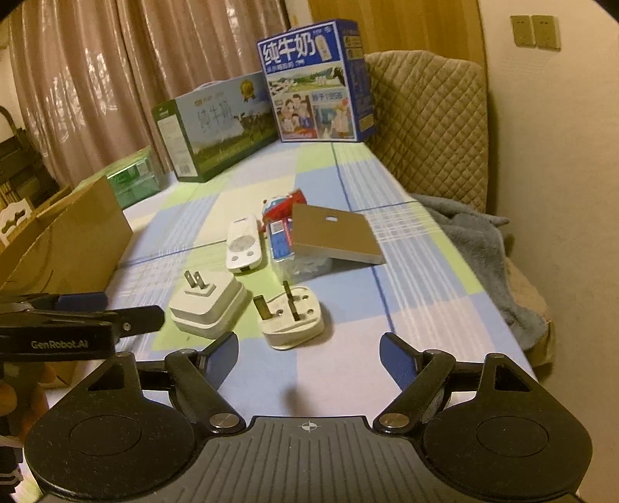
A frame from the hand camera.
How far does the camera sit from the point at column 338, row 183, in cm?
44.0 cm.
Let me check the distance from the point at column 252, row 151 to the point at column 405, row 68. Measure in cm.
44.8 cm.
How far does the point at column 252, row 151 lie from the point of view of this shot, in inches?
26.3 in.
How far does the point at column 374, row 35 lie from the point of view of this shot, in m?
0.545 m.
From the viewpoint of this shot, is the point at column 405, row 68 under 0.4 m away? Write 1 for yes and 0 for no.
0
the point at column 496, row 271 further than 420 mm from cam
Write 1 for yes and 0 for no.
1
